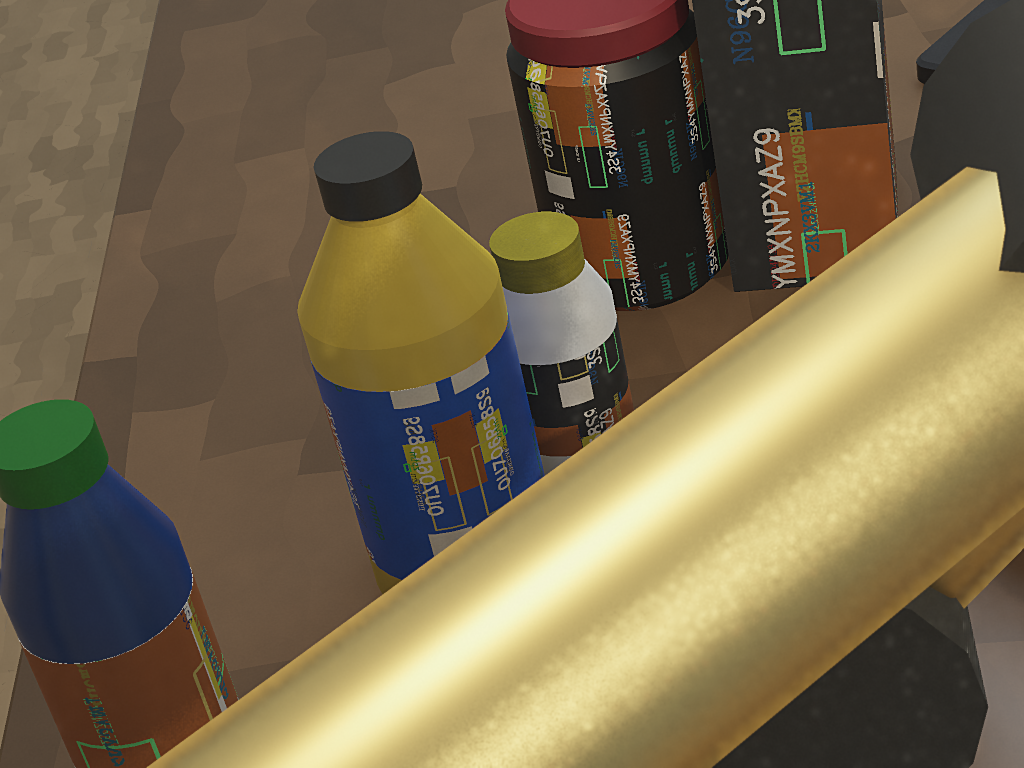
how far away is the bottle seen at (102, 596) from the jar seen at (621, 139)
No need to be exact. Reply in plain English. The real-world distance between the jar seen at (621, 139) and the bottle seen at (102, 596) is approximately 289 millimeters.
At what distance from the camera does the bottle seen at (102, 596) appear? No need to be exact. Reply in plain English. The depth of the bottle seen at (102, 596) is 528 millimeters.
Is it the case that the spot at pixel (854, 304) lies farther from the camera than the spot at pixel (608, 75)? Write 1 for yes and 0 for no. 0
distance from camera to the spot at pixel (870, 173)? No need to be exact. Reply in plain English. The spot at pixel (870, 173) sits 739 millimeters from the camera.
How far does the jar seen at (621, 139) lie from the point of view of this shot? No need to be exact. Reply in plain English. Measured from the camera, the jar seen at (621, 139) is 731 millimeters away.
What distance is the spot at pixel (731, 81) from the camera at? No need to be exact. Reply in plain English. In this image, the depth of the spot at pixel (731, 81) is roughly 724 millimeters.
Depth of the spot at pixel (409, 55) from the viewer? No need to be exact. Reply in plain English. From where the picture was taken, the spot at pixel (409, 55) is about 1004 millimeters away.
